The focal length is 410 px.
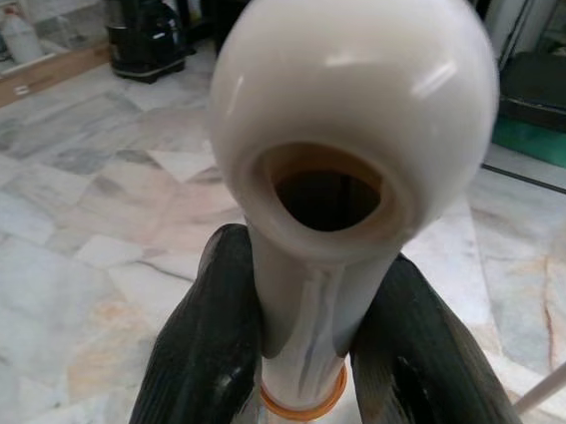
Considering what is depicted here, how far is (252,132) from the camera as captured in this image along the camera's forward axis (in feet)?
0.206

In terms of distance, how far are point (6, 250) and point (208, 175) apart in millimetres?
632

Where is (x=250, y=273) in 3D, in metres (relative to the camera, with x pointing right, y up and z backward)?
(-0.006, -0.011, -0.074)

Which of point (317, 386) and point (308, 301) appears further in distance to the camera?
point (317, 386)

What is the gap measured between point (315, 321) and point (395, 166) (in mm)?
29

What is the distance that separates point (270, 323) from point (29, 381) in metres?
1.028

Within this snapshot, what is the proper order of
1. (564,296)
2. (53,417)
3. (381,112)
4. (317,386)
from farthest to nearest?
(564,296) > (53,417) > (317,386) > (381,112)

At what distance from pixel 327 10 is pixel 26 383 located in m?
1.064

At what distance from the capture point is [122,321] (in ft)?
3.166

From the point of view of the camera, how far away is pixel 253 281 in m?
0.072

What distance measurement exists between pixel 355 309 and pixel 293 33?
0.144 feet

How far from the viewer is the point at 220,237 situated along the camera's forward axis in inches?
3.34

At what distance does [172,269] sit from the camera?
107.7 cm

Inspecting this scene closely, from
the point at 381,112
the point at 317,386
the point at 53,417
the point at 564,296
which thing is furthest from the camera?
the point at 564,296

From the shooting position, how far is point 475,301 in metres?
1.019

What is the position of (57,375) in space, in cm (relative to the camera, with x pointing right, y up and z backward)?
(-49.9, -36.2, -87.3)

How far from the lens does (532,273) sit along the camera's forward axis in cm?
108.6

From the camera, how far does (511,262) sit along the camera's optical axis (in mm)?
1109

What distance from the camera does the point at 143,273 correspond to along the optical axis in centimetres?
106.8

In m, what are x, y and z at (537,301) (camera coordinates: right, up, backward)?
(0.639, -0.226, -1.025)

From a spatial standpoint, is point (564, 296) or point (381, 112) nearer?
point (381, 112)

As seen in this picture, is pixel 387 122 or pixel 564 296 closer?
pixel 387 122

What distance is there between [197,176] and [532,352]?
1.060 meters
